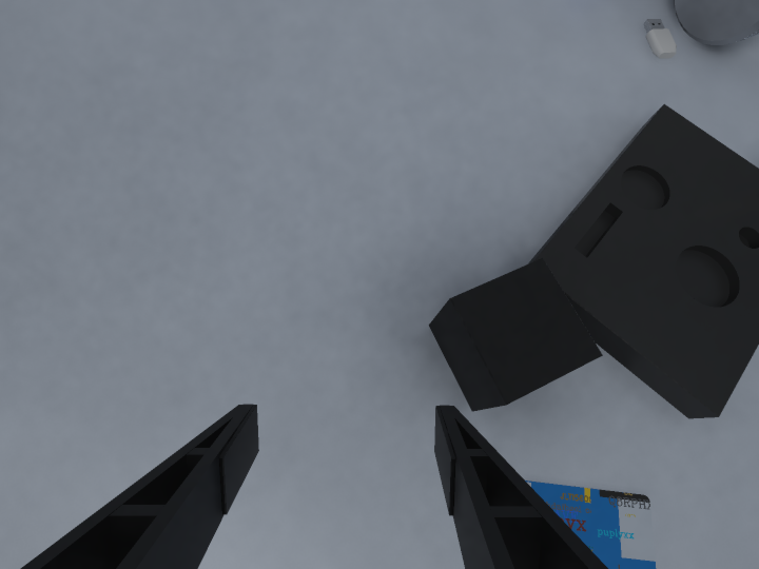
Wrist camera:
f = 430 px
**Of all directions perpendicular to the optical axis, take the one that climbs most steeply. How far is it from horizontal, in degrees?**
20 deg

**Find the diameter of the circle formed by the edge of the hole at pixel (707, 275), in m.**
0.038 metres

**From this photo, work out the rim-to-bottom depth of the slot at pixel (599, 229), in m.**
0.008 metres

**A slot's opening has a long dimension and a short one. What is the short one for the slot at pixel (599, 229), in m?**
0.009 metres

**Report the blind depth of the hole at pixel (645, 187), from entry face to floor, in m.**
0.005 metres

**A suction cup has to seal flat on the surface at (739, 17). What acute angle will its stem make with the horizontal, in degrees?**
0 deg

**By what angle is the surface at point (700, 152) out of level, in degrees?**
0 deg

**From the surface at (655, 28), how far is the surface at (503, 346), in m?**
0.308 metres

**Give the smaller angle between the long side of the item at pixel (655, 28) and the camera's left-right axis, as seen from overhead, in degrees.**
82 deg

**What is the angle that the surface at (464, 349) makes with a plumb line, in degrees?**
0 deg

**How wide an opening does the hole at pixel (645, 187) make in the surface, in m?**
0.031 metres

